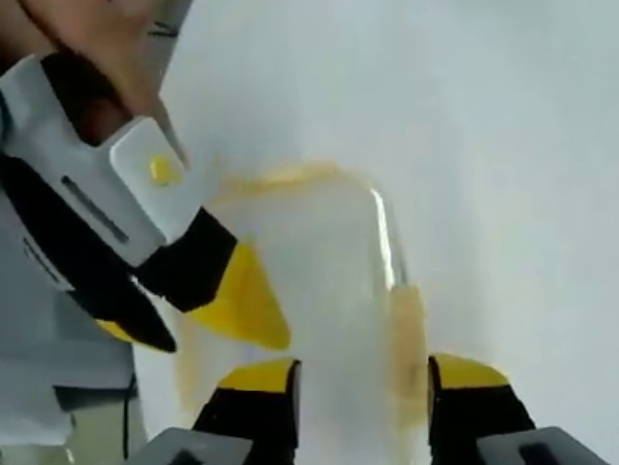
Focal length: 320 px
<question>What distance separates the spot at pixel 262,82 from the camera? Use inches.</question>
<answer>10.9 inches, roughly.</answer>
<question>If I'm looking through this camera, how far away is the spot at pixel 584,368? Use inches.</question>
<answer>Somewhere near 5.4 inches.</answer>
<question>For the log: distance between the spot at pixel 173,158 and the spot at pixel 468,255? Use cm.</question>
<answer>Approximately 18.0 centimeters.</answer>
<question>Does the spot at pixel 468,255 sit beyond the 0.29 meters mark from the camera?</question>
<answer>nope</answer>
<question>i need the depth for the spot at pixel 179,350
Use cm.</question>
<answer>About 23.9 centimeters from the camera.</answer>
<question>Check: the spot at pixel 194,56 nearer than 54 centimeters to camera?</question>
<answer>yep</answer>
